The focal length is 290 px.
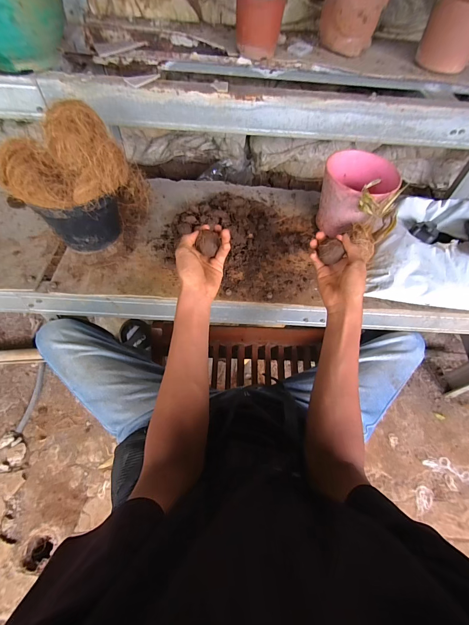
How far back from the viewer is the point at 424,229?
0.633m

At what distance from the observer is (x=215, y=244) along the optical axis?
0.461 m

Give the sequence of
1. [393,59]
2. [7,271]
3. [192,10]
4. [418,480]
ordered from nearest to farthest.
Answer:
[7,271] → [393,59] → [192,10] → [418,480]

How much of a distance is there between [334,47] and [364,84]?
11.7cm

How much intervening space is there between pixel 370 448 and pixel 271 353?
1.974 ft

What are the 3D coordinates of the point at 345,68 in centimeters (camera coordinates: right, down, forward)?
(25.9, -56.8, 67.8)

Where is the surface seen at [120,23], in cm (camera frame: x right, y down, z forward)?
(-28.5, -72.2, 72.5)

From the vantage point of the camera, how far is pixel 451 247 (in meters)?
0.623

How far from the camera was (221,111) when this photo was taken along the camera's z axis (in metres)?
0.581

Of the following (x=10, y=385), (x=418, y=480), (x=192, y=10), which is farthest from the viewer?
(x=10, y=385)

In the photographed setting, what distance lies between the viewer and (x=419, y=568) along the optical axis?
21.5 cm

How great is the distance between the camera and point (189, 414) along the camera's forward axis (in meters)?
0.372

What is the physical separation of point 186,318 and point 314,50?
29.32 inches

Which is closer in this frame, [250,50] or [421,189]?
[250,50]

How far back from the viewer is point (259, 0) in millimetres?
585

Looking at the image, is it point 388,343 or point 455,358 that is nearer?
point 388,343

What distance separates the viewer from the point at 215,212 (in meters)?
0.665

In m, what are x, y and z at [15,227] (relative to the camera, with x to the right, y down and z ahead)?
(-0.506, -0.196, 0.672)

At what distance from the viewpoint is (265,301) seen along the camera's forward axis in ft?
1.939

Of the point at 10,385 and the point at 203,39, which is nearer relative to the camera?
the point at 203,39

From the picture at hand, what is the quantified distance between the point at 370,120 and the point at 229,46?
1.359 ft

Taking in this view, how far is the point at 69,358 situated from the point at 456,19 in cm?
103.3

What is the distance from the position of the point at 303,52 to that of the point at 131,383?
2.750 feet
